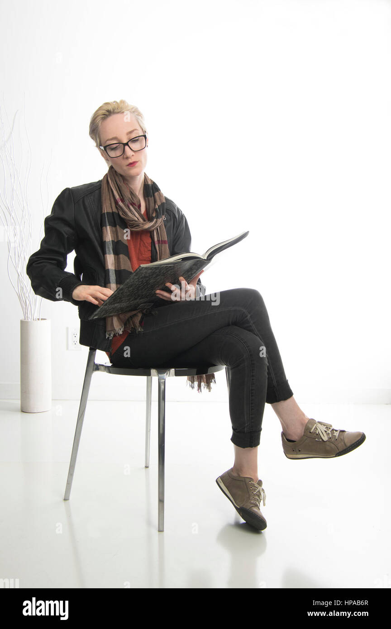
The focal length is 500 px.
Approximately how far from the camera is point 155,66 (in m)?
2.71

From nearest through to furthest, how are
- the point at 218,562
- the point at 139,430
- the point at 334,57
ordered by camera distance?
the point at 218,562
the point at 139,430
the point at 334,57

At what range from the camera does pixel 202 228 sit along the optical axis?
2.76 m

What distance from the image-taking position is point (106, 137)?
1435 millimetres

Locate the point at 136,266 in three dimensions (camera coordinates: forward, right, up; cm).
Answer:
(147, -17, 14)

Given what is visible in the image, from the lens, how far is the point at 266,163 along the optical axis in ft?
8.96

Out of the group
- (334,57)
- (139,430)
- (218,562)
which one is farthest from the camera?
(334,57)

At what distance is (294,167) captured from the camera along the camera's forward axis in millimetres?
2732

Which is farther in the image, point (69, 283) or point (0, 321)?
point (0, 321)

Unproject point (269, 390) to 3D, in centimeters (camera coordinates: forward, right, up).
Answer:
(131, 19, -20)

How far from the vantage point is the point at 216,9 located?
106 inches

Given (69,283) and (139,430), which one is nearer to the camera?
(69,283)

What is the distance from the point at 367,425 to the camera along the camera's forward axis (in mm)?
2385

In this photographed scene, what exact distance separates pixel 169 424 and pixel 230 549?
1187 mm

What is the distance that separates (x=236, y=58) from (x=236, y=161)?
544mm

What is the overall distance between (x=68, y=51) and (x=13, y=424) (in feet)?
6.43

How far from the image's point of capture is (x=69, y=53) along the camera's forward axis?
270 centimetres

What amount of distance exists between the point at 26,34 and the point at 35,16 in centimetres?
10

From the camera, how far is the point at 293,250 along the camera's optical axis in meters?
2.77

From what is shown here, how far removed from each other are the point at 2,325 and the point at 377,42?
2558 millimetres

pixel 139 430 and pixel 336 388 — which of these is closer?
pixel 139 430

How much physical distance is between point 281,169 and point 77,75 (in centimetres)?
121

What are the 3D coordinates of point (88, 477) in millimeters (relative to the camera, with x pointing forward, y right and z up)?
(1658, -352, -538)
